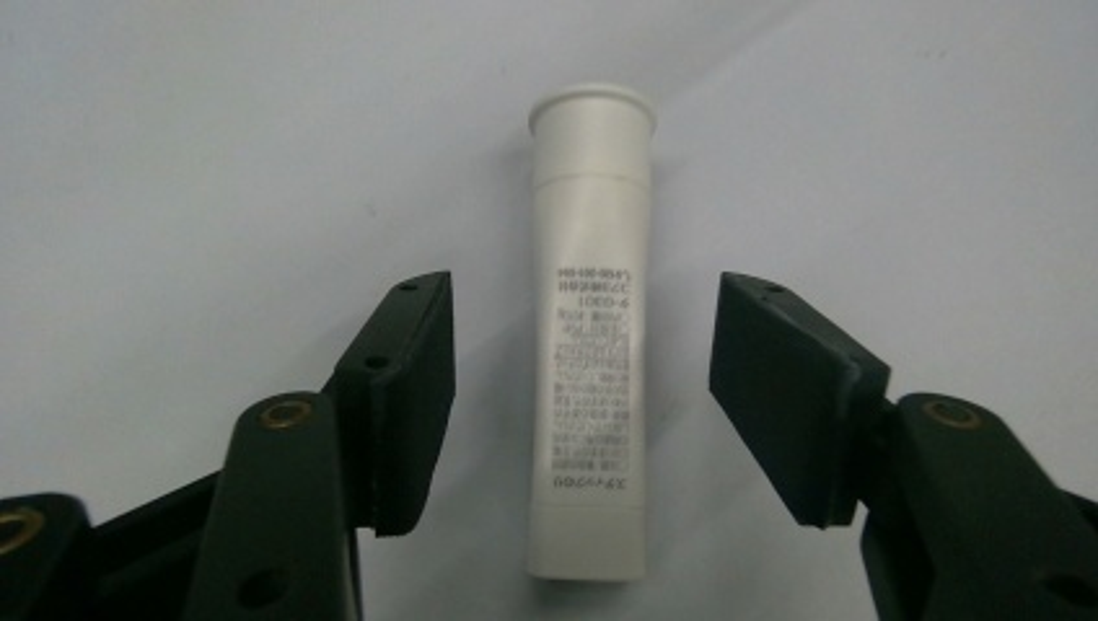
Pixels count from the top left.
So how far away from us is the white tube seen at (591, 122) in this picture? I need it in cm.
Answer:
~10.7cm
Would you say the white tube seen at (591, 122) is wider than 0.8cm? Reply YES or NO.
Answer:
YES
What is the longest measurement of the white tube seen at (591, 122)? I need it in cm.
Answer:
~9.0cm
